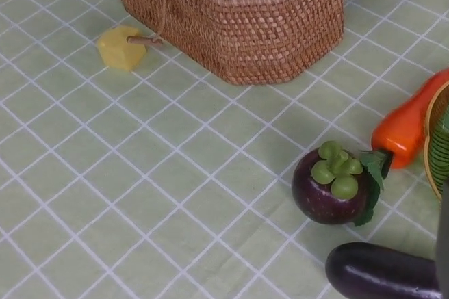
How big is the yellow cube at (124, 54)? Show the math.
Real size ≈ 5.1 cm
Endpoints: (113, 27), (131, 71)
Apparent size = √((131 − 113)² + (71 − 27)²) = 48 px
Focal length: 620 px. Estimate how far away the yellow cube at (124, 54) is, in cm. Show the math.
Distance from the camera = focal length × real size / apparent size = 620 × 5.1 / 48 = 65.9 cm
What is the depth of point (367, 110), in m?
0.608
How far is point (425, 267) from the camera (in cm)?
45.3
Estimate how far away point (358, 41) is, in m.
0.677
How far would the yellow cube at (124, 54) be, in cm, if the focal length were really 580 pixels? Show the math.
Distance from the camera = focal length × real size / apparent size = 580 × 5.1 / 48 = 61.6 cm
